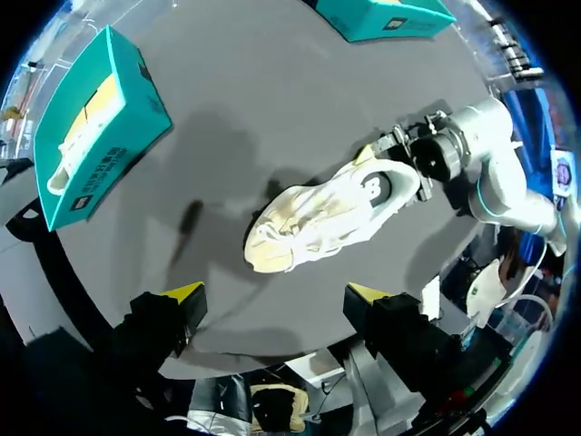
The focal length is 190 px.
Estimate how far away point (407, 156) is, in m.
0.26
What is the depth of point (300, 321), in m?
0.39
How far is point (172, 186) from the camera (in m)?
0.31
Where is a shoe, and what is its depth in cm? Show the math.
Position in the image: (310, 222)
Edges: (315, 186), (347, 245)
Apparent span = √((347 - 315)² + (245 - 186)²) = 67 px
Actual span ≈ 9.3 cm
Depth = focal length · actual span / apparent span = 190 · 9.3 / 67 = 26.4 cm
